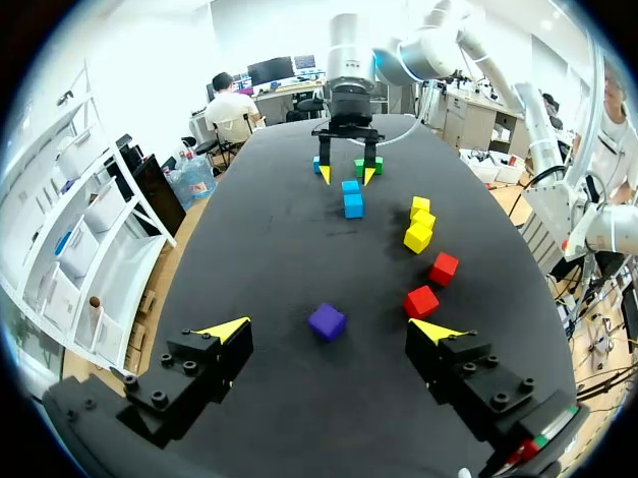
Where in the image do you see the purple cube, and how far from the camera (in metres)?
(327, 321), 0.225 metres

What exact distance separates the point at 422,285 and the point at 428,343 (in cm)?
21.5

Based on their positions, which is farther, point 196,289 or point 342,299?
point 196,289

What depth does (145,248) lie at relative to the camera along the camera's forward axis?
4.371 feet

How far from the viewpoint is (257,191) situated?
47.2cm

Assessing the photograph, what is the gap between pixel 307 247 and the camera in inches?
13.38

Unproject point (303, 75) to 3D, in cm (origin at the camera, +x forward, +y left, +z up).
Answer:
(222.9, 22.7, 216.0)

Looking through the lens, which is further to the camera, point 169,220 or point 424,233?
point 169,220

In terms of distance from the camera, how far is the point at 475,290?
243 millimetres

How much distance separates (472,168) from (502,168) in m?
0.41

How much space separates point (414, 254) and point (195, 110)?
10.509 feet

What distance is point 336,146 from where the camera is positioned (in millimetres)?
582

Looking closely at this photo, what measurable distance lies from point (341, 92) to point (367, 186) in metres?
0.20

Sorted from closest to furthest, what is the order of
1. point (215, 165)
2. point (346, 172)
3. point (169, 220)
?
1. point (346, 172)
2. point (169, 220)
3. point (215, 165)

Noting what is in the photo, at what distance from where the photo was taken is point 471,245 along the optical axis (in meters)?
0.29

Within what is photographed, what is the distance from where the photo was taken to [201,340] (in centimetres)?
6.9

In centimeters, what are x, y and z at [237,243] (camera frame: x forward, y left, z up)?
(36.8, 14.7, -0.8)

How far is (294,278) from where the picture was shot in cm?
30.4
